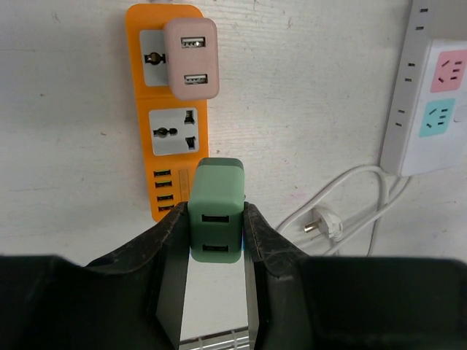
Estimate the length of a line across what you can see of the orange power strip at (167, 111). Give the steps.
Actual size ≈ 4.8 cm
Opposite edges: (138, 113), (206, 109)
Apparent size = √((206 − 138)² + (113 − 109)²) = 68 px
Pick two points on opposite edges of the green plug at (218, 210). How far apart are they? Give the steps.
Actual size ≈ 2.5 cm
Opposite edges: (188, 209), (242, 211)
Apparent size = √((242 − 188)² + (211 − 209)²) = 54 px
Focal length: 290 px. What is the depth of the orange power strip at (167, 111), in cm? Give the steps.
Distance from the camera = focal length × actual size / apparent size = 290 × 4.8 / 68 = 20.5 cm
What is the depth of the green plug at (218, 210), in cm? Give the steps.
Distance from the camera = focal length × actual size / apparent size = 290 × 2.5 / 54 = 13.4 cm
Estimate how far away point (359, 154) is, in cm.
30.1
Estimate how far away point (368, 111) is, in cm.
28.1
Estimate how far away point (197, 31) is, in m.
0.14
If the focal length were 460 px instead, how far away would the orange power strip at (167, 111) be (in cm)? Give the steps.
Distance from the camera = focal length × actual size / apparent size = 460 × 4.8 / 68 = 32.5 cm
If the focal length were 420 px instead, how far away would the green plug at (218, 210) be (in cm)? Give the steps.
Distance from the camera = focal length × actual size / apparent size = 420 × 2.5 / 54 = 19.4 cm
